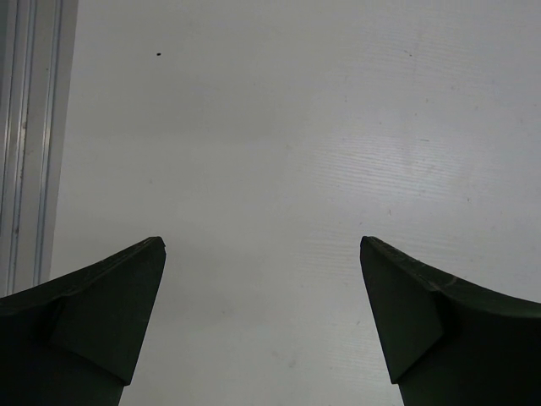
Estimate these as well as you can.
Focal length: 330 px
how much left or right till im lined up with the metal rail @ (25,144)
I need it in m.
left: 0.279m
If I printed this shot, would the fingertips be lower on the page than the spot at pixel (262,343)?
no
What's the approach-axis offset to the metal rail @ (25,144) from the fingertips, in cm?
21.4cm
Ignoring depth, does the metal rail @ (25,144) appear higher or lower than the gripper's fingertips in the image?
higher
